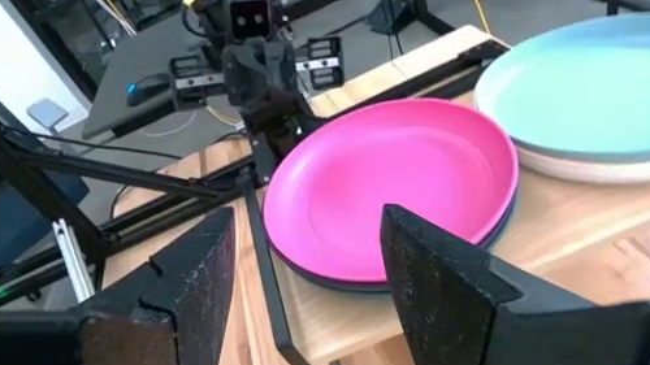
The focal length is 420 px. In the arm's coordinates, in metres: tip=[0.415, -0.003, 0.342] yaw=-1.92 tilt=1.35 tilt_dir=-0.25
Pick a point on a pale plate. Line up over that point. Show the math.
Pale plate: at (573, 166)
Going straight down, the gripper lands: below the picture
Gap right in the picture ≈ 0.148 m
Gap up in the picture ≈ 0.154 m
Picture right, in the arm's axes = (cos(yaw), sin(yaw)) = (cos(-1.92), sin(-1.92)) = (-0.342, -0.940)
Picture up, in the arm's axes = (-sin(yaw), cos(yaw)) = (0.940, -0.342)
Move = gap right · picture right + gap up · picture up = 0.148 · (-0.342, -0.940) + 0.154 · (0.940, -0.342) = (0.094, -0.192) m
New position = tip + move = (0.415, -0.003) + (0.094, -0.192) = (0.509, -0.195) m
Distance to move = √(0.094² + (-0.192)²) = 0.214 m
Lined up before moving (within 0.02 m)? 0.214 ≥ 0.02, so no
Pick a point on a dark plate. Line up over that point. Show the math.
Dark plate: at (333, 283)
Going straight down, the gripper lands: below the picture
Gap right in the picture ≈ -0.030 m
Gap up in the picture ≈ 0.107 m
Picture right, in the arm's axes = (cos(yaw), sin(yaw)) = (cos(-1.92), sin(-1.92)) = (-0.342, -0.940)
Picture up, in the arm's axes = (-sin(yaw), cos(yaw)) = (0.940, -0.342)
Move = gap right · picture right + gap up · picture up = -0.030 · (-0.342, -0.940) + 0.107 · (0.940, -0.342) = (0.111, -0.008) m
New position = tip + move = (0.415, -0.003) + (0.111, -0.008) = (0.526, -0.011) m
Distance to move = √(0.111² + (-0.008)²) = 0.111 m
Lined up before moving (within 0.02 m)? 0.111 ≥ 0.02, so no
